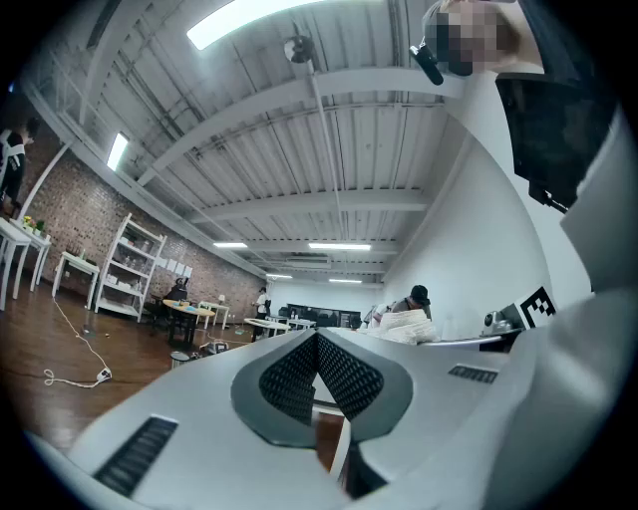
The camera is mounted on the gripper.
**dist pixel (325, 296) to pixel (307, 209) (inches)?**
146.9 inches

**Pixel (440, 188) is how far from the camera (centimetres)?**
149.9 centimetres

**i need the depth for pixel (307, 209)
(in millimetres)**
2443 millimetres

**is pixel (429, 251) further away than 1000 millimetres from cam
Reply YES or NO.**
YES

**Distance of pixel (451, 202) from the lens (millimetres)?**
1483 millimetres

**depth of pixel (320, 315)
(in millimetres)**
5287 millimetres

